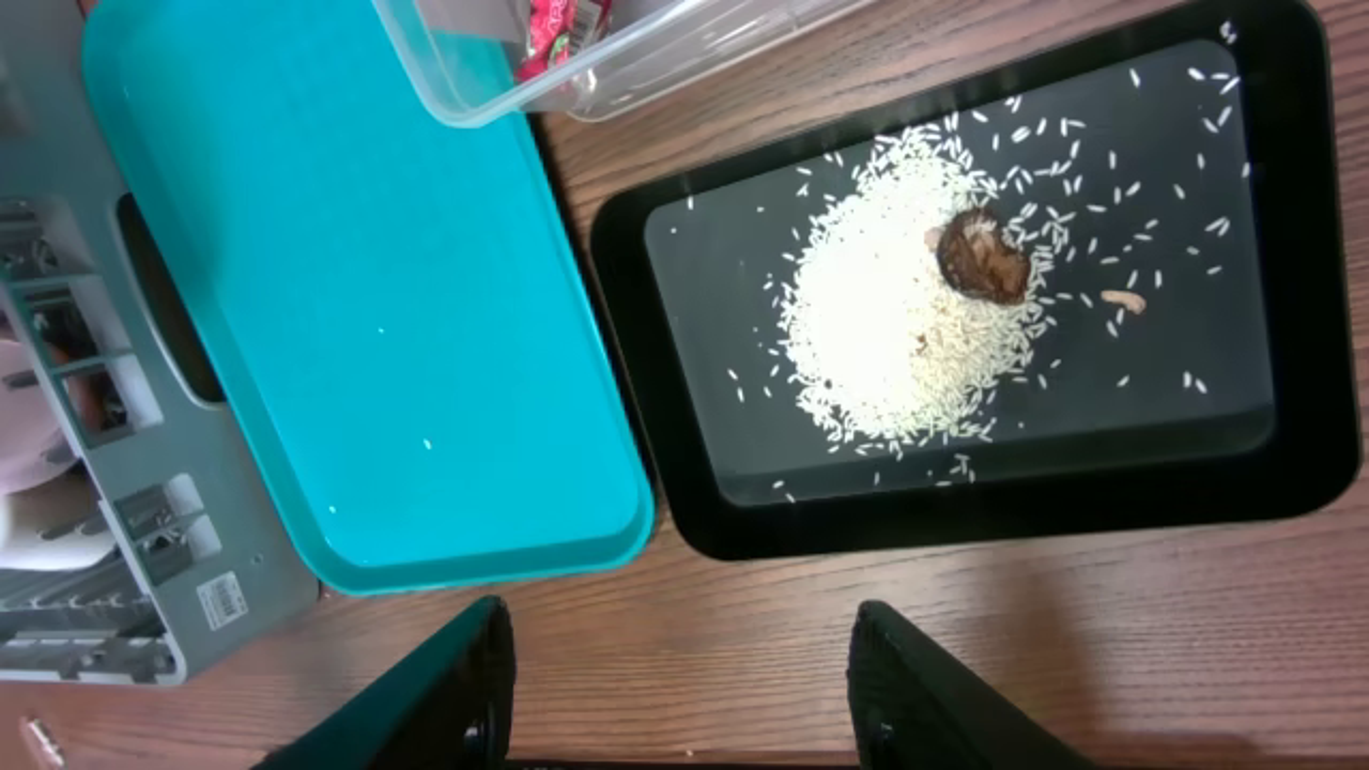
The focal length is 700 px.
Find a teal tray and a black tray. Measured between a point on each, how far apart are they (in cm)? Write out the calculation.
Teal tray: at (358, 232), depth ~ 41.8 cm
Black tray: at (1139, 456), depth ~ 30.1 cm
Offset in the image plane ~ 41.4 cm
Depth offset = 41.8 - 30.1 = 11.7 cm
Straight-line distance = sqrt(offset in the image plane**2 + depth offset**2) = sqrt(41.4**2 + 11.7**2) = 43.0 cm
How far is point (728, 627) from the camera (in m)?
0.411
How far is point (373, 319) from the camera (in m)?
0.434
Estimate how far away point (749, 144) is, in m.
0.324
